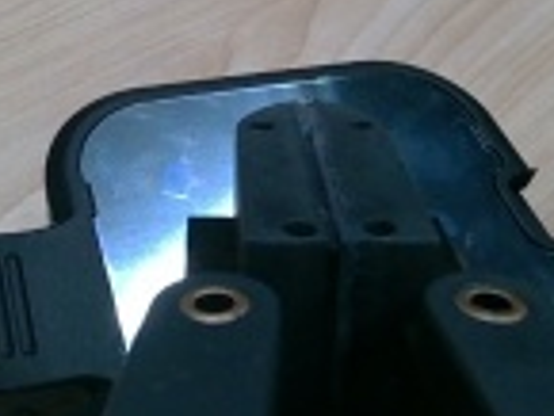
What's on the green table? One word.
The surface isn't green; it's a pale, wood-grained one, and a shiny, dark-rimmed object is on it.
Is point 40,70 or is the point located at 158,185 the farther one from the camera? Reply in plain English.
Point 40,70 is deeper.
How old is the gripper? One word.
I can't tell its age from a photo.
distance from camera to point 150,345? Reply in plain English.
It's about 6.8 cm away.
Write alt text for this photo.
Dark gripper jaws reach over a shiny, dark-rimmed object on a pale wood-grain surface.
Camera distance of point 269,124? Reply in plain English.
Its depth is about 10.5 cm.
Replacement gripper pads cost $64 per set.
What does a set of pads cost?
$64 per set
